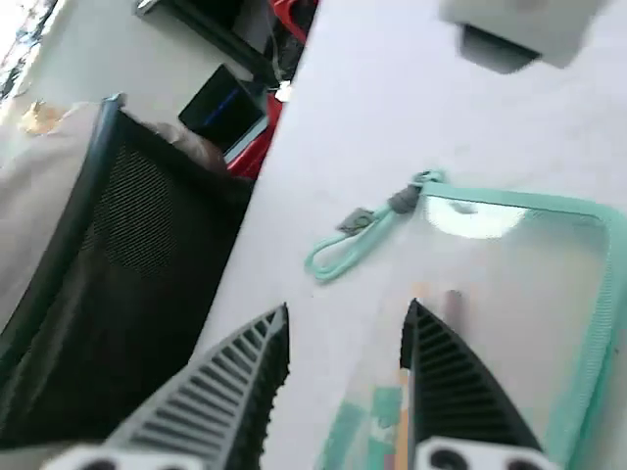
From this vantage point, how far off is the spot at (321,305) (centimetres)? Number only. 35.7
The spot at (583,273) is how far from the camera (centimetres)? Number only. 21.7
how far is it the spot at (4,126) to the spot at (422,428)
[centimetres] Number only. 224.9
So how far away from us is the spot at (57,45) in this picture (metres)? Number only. 1.934
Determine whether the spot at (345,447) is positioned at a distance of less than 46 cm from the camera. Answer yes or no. Yes.
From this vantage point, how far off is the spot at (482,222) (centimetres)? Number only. 26.8
